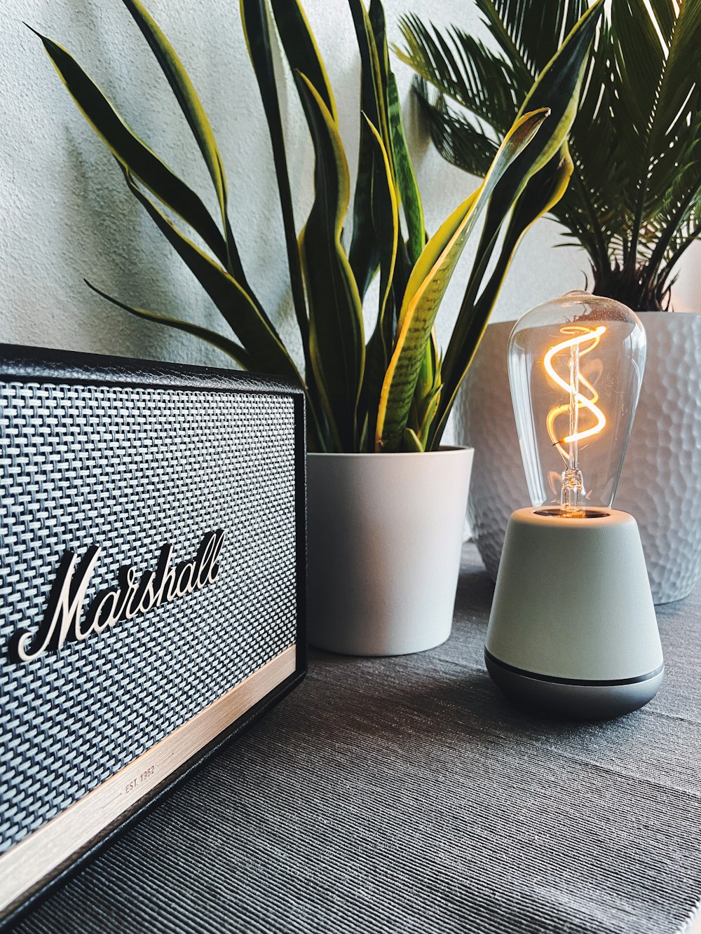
1. Which of the two, the clear glass bulb at (576, 398) or the lamp base at (575, 616), is further from the camera?
1. the lamp base
2. the clear glass bulb
2.
2. Width of the lamp base at (575, 616) please.
1. 9 centimetres
2. 6 centimetres
1.
3. Does the width of the clear glass bulb at (576, 398) exceed 10 centimetres?
1. Yes
2. No
2.
4. If you measured the table lamp with a tape, what would you get along its longest side?
1. 12 centimetres
2. 33 centimetres
3. 7 centimetres
4. 20 centimetres
4.
5. Estimate the physical length of the snake plant leaf at (331, 277) from the picture.
1. 84 centimetres
2. 21 centimetres
3. 42 centimetres
2.
6. I need to know which of the snake plant leaf at (331, 277) and the table lamp is farther from the camera.
1. the snake plant leaf
2. the table lamp
1.
